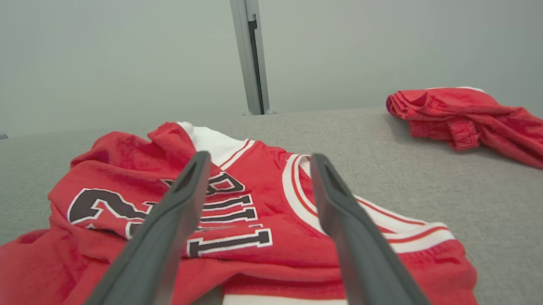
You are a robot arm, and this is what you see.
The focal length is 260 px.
<question>Estimate the camera's range to the spot at (377, 125).</question>
<answer>About 364mm.</answer>
<question>Using depth, how far is the spot at (225, 49) from the spot at (366, 253)?</question>
<answer>About 666mm.</answer>
<question>does the camera sit more than 30mm from the spot at (366, 253)
Return a boolean.</question>
<answer>True</answer>
<question>How far apart, point to point, are the spot at (37, 185) and the spot at (147, 52)?</question>
<answer>About 480mm.</answer>
